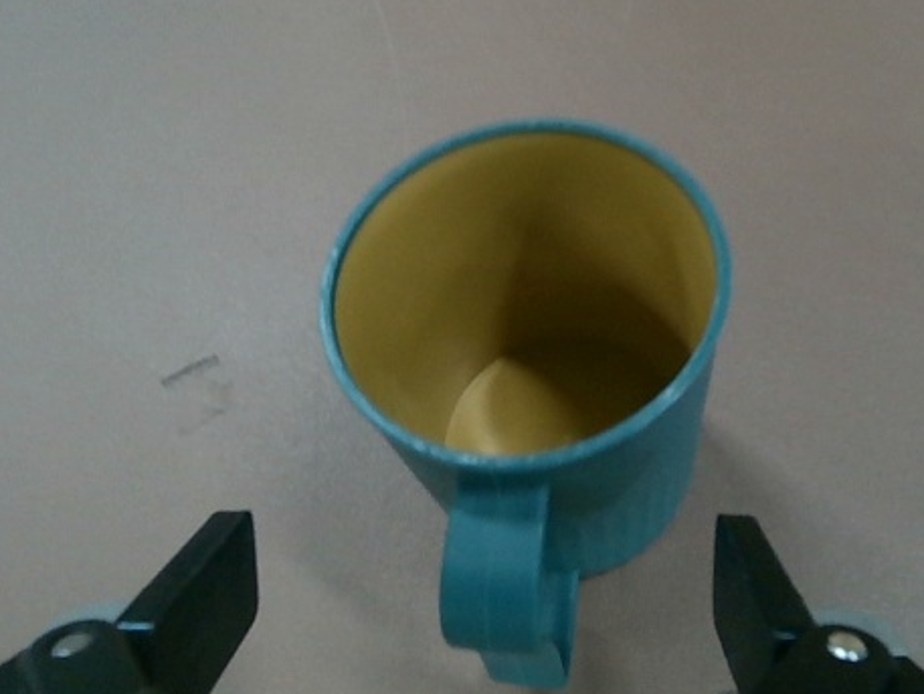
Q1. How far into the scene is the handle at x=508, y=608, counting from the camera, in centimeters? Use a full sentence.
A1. In camera coordinates, the handle at x=508, y=608 has a depth of 14.1 cm.

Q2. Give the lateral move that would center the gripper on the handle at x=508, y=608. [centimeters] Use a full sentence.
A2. The lateral shift required before the jaws line up with the handle at x=508, y=608 is 0.6 cm right.

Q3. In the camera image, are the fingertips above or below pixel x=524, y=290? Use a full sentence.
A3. The fingertips appear below pixel x=524, y=290 in the camera image.

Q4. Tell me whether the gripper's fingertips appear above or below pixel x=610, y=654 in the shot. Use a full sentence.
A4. The gripper's fingertips appear above pixel x=610, y=654 in the shot.

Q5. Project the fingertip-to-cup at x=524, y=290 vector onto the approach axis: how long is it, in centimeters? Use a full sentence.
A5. In the gripper's forward direction, the gap from the tips to the cup at x=524, y=290 measures 7.0 cm.

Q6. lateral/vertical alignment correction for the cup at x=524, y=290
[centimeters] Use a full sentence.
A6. The sideways and vertical offset from the gripper's axis to the cup at x=524, y=290 is 0.7 cm right and 4.9 cm up.

